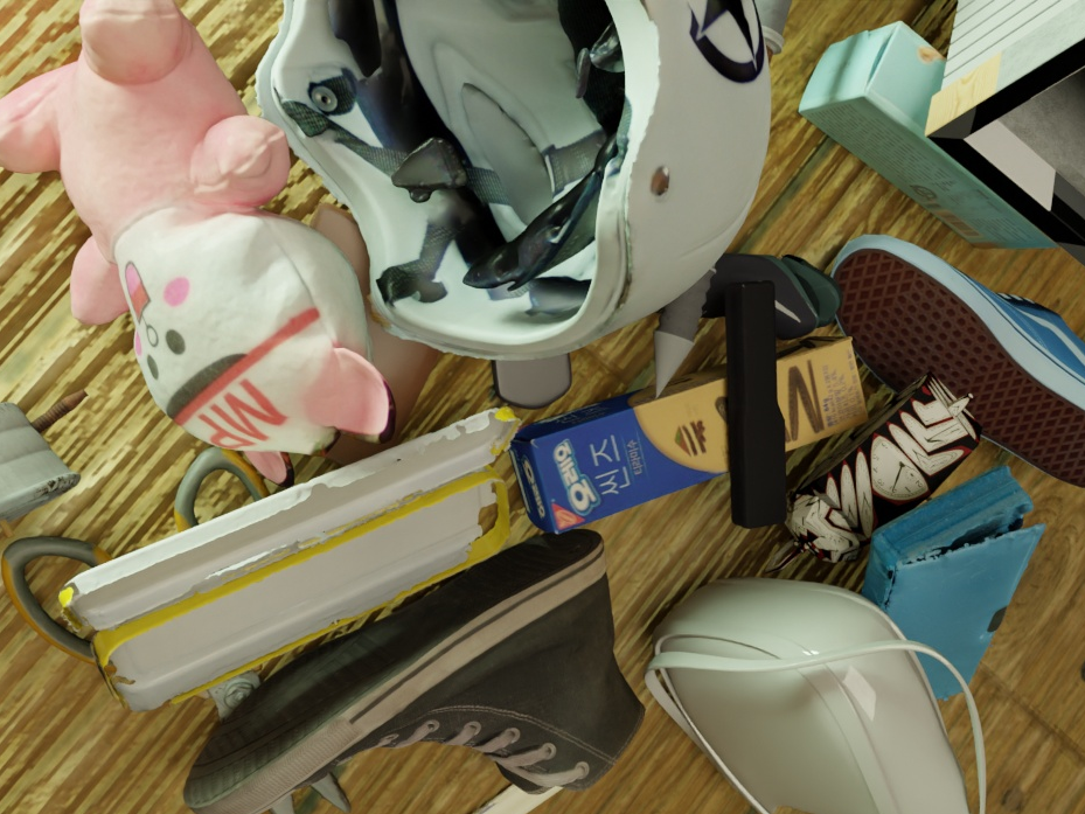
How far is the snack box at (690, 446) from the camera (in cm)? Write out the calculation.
Edges: (517, 485), (860, 376)
True span ≈ 20.8 cm
Span in pixels = √((860 - 517)² + (485 - 376)²) = 360 px
Focal length ≈ 1070 px
Depth = focal length · true span / span in pixels = 1070 · 20.8 / 360 = 61.8 cm
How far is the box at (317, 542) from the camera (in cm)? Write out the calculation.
Edges: (63, 612), (518, 425)
True span ≈ 23.5 cm
Span in pixels = √((518 - 63)² + (612 - 425)²) = 492 px
Depth = focal length · true span / span in pixels = 1070 · 23.5 / 492 = 51.1 cm
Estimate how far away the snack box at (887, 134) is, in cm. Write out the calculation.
Edges: (817, 63), (1056, 245)
True span ≈ 18.4 cm
Span in pixels = √((1056 - 817)² + (245 - 63)²) = 300 px
Depth = focal length · true span / span in pixels = 1070 · 18.4 / 300 = 65.6 cm
